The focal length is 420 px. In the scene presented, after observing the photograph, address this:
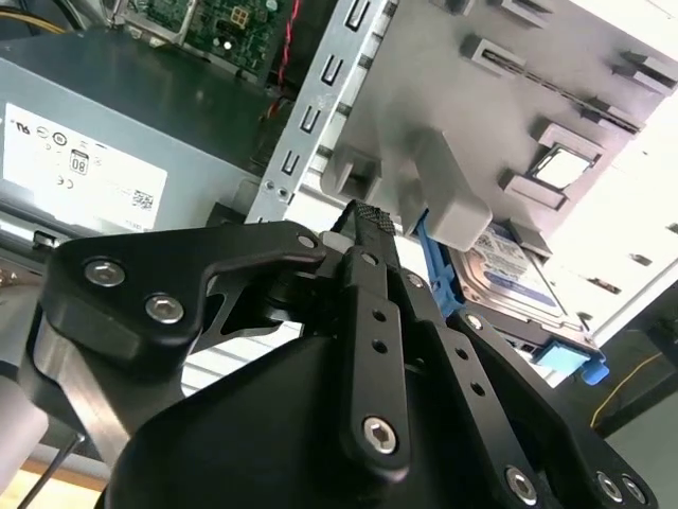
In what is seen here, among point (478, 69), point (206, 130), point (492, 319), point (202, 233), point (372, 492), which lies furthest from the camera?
point (478, 69)

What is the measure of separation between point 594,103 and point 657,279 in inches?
8.48

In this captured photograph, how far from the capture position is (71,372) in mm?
72

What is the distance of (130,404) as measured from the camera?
0.066 meters

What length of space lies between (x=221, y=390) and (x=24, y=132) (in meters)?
0.204

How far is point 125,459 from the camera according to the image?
0.053m

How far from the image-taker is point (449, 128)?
0.342 m

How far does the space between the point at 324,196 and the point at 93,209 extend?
0.205 meters

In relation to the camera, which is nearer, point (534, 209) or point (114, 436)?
point (114, 436)

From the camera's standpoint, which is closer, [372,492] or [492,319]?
[372,492]

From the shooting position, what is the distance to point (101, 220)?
225 mm

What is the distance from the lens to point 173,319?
70mm

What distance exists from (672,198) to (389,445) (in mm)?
437

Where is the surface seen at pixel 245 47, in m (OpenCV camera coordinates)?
(-0.067, -0.149, 0.304)

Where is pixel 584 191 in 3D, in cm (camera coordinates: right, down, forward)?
(21.7, -5.4, 36.5)

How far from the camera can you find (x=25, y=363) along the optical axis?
81 mm

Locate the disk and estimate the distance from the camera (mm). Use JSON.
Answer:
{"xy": [511, 277], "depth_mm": 296}

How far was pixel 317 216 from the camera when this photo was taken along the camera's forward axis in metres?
0.399
